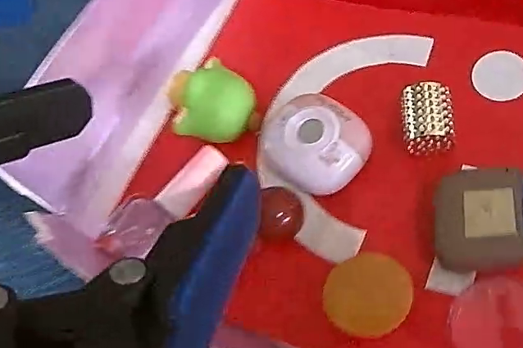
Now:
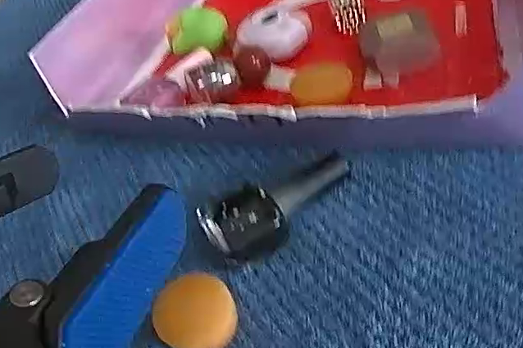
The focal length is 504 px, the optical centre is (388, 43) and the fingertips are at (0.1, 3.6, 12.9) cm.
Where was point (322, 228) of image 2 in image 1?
out of view
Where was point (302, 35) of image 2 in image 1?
[354, 167]
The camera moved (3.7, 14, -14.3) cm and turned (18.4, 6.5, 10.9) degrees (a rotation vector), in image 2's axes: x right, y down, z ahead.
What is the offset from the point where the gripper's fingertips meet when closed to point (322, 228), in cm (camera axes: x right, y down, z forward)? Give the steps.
Same point in image 1: out of view, so can't triangulate
Depth: about 22.5 cm
Right of the camera: about -3.1 cm
Down from the camera: about 8.7 cm
From the fingertips = (right, down, depth) - fingertips = (-3.1, 8.7, 22.5) - (0.1, 3.6, 12.9) = (-3.2, 5.1, 9.6) cm
If I closed now, would that point be between the fingertips? no
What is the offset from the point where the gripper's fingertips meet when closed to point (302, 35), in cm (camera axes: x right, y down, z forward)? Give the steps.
Same point in image 1: (354, 167)
Lens distortion: small
Without the rotation = (354, 167) rotated by (-18.4, -6.5, -10.9) degrees = (332, 374)
Parallax in y = 374 - 35 = 339 px
Pixels from centre = 374 - 43 = 331 px
Depth = (focal length * move down - pixels from centre * move ahead) / parallax = (504 * 14 - 331 * (-14.3)) / 339 = (7056 - (-4733.3)) / 339 = 11789.3 / 339 = 34.8 cm
Right of the camera: about -6.1 cm
Down from the camera: about -0.6 cm
From the fingertips = (right, down, depth) - fingertips = (-6.1, -0.6, 34.8) - (0.1, 3.6, 12.9) = (-6.2, -4.2, 21.9) cm
If I closed now, would that point be between the fingertips? no
